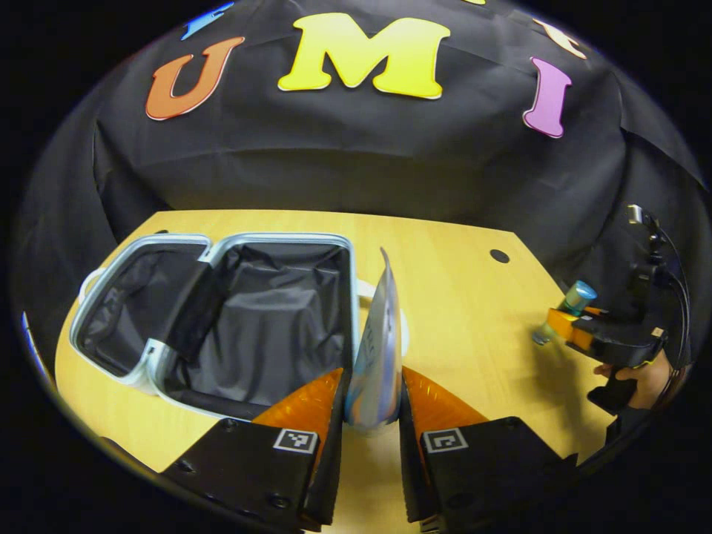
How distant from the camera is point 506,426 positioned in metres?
0.053

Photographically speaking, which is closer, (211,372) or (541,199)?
(211,372)

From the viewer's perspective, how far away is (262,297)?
32.3 centimetres

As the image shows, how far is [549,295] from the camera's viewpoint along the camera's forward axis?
381 mm

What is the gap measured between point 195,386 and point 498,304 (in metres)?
0.492

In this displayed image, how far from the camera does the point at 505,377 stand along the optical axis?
251 millimetres

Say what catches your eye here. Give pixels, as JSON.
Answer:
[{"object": "thin flat sachet", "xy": [377, 348]}, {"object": "pale blue suitcase", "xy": [147, 367]}]

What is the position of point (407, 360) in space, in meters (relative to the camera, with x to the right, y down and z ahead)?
(0.065, 0.137, 0.278)

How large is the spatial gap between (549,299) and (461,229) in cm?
29.3

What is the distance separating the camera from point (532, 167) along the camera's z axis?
413 mm

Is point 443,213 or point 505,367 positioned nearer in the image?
point 505,367

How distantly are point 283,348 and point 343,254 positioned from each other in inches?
6.98

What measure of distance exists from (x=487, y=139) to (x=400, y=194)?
25.6 cm

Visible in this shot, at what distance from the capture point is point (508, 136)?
1.203ft

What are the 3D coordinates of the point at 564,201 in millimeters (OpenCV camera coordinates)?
(590, -221, 452)

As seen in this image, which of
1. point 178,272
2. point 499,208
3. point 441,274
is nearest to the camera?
point 178,272

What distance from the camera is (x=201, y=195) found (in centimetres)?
49.8

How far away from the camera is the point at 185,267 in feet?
1.018
